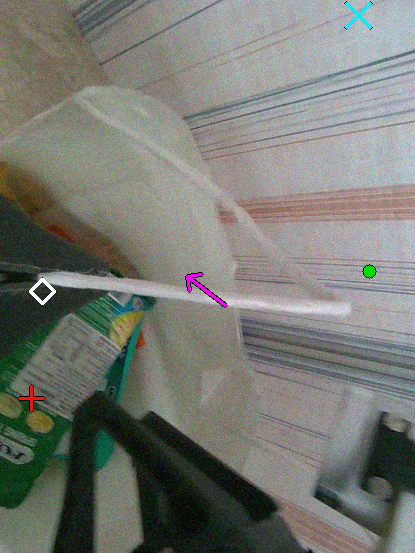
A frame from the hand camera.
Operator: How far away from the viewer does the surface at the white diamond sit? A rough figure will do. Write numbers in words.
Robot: Six centimetres
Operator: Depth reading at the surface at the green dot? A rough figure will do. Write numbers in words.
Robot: Forty-four centimetres
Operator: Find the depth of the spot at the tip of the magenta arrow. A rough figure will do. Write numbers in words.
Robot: Twenty-four centimetres
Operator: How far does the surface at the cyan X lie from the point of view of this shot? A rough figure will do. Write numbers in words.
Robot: Twenty-six centimetres
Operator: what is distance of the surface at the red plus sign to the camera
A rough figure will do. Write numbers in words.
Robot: Twenty-two centimetres
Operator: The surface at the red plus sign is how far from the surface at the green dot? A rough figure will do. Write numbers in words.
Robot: Forty centimetres
